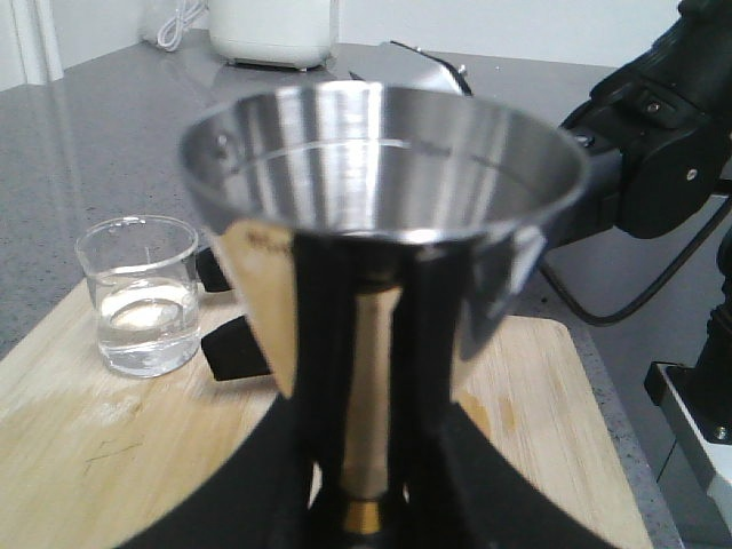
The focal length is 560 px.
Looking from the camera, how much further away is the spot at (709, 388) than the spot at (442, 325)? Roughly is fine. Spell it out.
thirty-five centimetres
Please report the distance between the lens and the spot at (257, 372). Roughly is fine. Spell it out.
twenty-four centimetres
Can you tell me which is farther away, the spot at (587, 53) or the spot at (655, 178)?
the spot at (587, 53)
